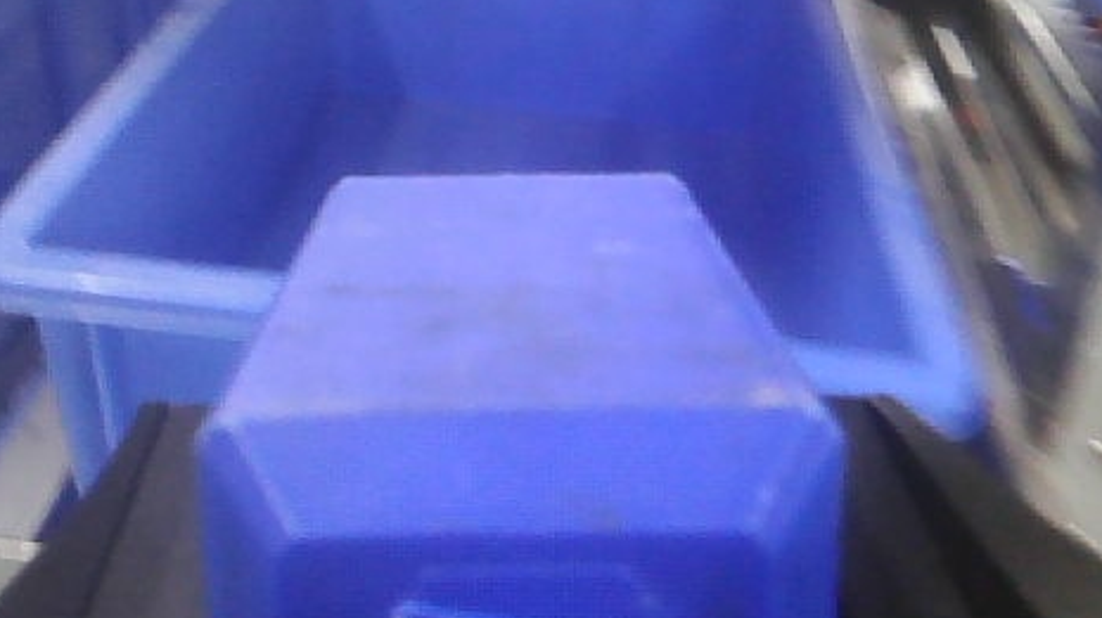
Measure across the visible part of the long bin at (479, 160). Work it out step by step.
Real size ≈ 36.7 cm
Edge pixels: (21, 184), (890, 140)
Apparent size = √((890 - 21)² + (184 - 140)²) = 870 px
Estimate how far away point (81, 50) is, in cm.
73.1
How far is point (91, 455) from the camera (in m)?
0.449
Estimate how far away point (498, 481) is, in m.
0.071
